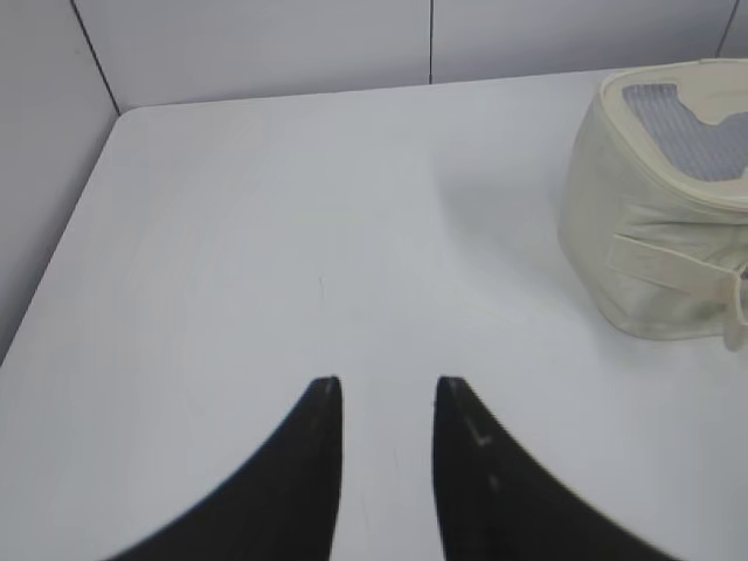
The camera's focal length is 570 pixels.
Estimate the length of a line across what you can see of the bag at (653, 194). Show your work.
Physical size ≈ 19.6 cm
Endpoints: (653, 67), (653, 338)
Size in pixels = 338 - 67 = 271 px
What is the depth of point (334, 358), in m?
0.424
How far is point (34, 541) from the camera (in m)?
0.345
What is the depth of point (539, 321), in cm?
43.9
